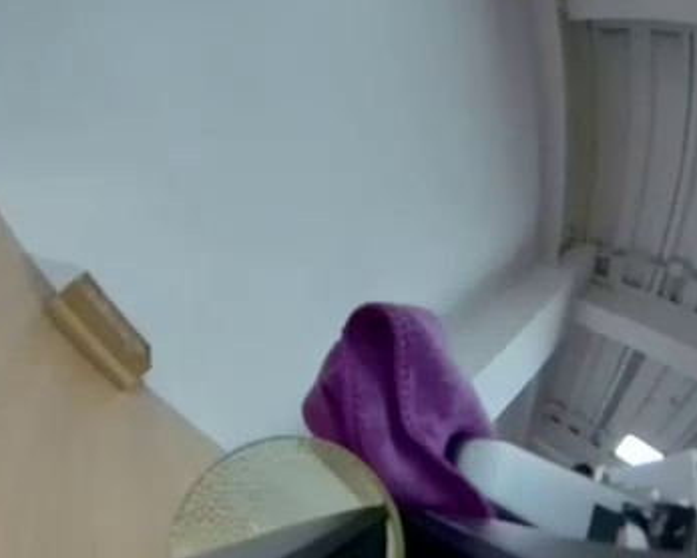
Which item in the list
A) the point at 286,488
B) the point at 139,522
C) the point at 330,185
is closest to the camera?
the point at 286,488

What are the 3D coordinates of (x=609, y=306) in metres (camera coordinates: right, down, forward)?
(1.422, 0.069, 1.338)

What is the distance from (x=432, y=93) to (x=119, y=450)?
3.751 feet

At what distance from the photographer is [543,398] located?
2259 millimetres

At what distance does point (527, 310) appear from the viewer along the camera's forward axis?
124.3 centimetres

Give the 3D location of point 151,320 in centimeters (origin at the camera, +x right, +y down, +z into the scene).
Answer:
(-44.8, 7.3, 63.1)

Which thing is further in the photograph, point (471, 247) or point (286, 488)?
point (471, 247)

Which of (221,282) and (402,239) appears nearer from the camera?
(221,282)

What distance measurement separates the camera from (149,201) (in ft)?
1.917

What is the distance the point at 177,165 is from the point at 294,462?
670mm

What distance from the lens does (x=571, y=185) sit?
4.156ft

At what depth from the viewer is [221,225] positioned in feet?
2.225

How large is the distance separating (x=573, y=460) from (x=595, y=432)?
0.594 m

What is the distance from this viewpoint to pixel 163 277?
63.1 cm

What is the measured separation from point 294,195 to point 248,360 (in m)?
0.442

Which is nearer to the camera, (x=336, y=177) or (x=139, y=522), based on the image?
(x=139, y=522)

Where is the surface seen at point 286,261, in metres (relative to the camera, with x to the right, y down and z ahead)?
(-0.158, -0.046, 0.784)

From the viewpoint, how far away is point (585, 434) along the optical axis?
1.997 m

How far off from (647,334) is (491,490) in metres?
1.836

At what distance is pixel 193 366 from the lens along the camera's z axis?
0.707 metres

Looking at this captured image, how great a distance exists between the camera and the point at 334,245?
0.847m

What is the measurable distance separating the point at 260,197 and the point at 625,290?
1902mm

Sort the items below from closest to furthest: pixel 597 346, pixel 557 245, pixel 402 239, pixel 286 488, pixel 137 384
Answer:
pixel 286 488, pixel 137 384, pixel 402 239, pixel 557 245, pixel 597 346
